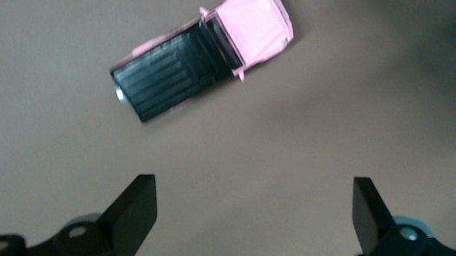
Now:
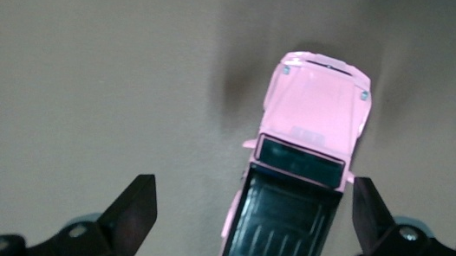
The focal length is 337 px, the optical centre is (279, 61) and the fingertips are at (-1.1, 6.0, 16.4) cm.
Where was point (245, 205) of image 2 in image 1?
[176, 38]
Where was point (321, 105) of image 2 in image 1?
[259, 26]
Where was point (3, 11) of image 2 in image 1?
out of view
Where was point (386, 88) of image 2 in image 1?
[295, 52]
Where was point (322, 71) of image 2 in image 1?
[275, 9]
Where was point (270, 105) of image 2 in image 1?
[231, 3]
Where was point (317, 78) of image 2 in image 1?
[269, 10]
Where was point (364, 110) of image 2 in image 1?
[277, 48]
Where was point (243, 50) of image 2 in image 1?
out of view
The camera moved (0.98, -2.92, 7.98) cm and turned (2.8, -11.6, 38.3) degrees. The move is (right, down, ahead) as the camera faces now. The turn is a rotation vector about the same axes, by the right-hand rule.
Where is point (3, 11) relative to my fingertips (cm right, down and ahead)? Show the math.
Same point in image 1: out of view, so can't triangulate
Depth ≈ 19.0 cm
Right of the camera ≈ -15.8 cm
Down from the camera ≈ -2.9 cm
Offset = (right, down, depth) - fingertips = (-15.8, -2.9, 19.0) - (-1.1, 6.0, 16.4) = (-14.7, -8.9, 2.6) cm
Between the fingers? no
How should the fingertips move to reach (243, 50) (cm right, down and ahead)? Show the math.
Same point in image 1: out of view, so can't triangulate
Depth ≈ 17.5 cm
Right of the camera = (x - centre x) × depth / focal length = (243 - 279) × 17.5 / 337 = -1.9 cm
Down from the camera = (y - centre y) × depth / focal length = (50 - 61) × 17.5 / 337 = -0.6 cm
Offset = (right, down, depth) - fingertips = (-1.9, -0.6, 17.5) - (-1.1, 6.0, 16.4) = (-0.8, -6.6, 1.1) cm
Between the fingers? no
